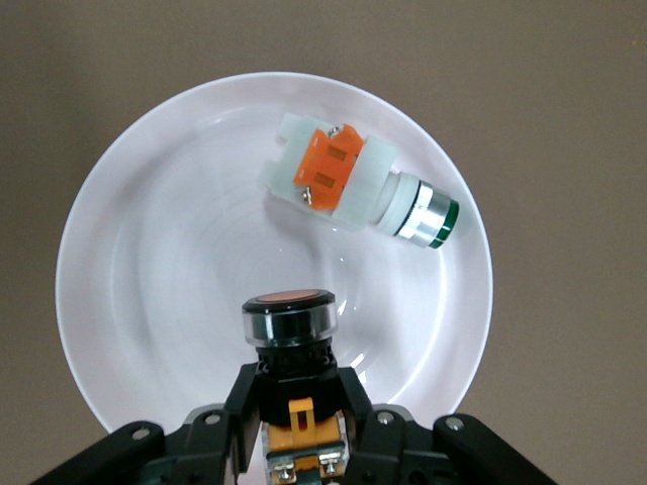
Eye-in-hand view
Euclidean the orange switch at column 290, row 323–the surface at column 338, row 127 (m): 0.080
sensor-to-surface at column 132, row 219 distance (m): 0.174
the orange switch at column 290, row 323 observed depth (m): 0.141
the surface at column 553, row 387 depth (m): 0.192
